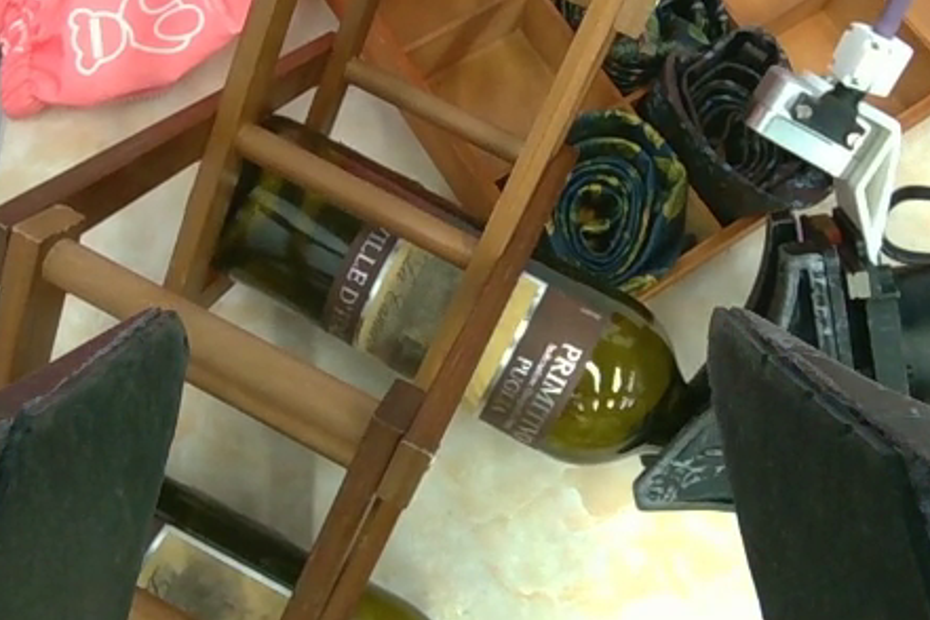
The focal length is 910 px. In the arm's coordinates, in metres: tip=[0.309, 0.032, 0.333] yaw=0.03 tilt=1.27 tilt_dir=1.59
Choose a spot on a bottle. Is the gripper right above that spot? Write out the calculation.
Bottle: at (220, 564)
Spot straight below the gripper: (430, 422)
Offset right in the picture ≈ -0.062 m
Offset up in the picture ≈ -0.032 m
Picture right, in the arm's axes = (cos(yaw), sin(yaw)) = (cos(0.03), sin(0.03)) = (1.000, 0.030)
Picture up, in the arm's axes = (-sin(yaw), cos(yaw)) = (-0.030, 1.000)
Move = offset right * picture right + offset up * picture up = -0.062 * (1.000, 0.030) + (-0.032) * (-0.030, 1.000) = (-0.061, -0.034) m
Goal = tip + move = (0.309, 0.032) + (-0.061, -0.034) = (0.248, -0.002) m
Distance to move = sqrt((-0.061)^2 + (-0.034)^2) = 0.070 m
Lined up (within 0.02 m)? 0.070 >= 0.02, so no
